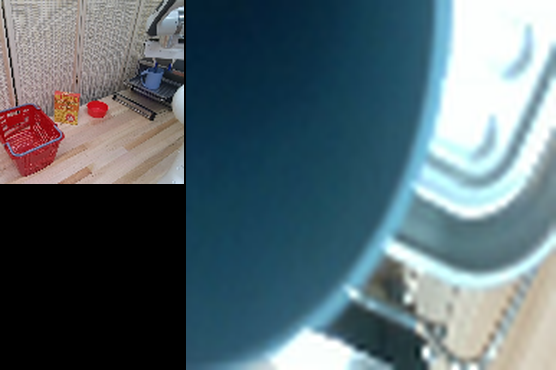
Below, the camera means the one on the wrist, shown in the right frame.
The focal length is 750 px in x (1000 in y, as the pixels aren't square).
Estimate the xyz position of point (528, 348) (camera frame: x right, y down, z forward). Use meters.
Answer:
(0.079, 0.062, 0.380)

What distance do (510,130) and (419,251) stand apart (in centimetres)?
5.6

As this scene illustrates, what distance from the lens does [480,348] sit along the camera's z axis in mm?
376

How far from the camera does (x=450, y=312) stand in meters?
0.36

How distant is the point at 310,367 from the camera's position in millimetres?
315

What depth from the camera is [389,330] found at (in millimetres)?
318

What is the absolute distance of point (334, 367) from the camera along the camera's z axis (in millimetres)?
316

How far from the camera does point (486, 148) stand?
32.1 centimetres

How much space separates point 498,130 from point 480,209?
2.8 cm

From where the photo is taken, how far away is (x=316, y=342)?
0.31 meters

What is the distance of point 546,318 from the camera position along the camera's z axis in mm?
375

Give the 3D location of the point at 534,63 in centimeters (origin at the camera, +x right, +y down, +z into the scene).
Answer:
(6.7, -3.7, 31.2)

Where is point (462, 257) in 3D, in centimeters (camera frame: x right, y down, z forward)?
(4.1, 2.5, 34.0)

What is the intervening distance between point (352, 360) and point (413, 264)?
0.04 metres

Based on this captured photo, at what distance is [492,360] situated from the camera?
0.38 meters
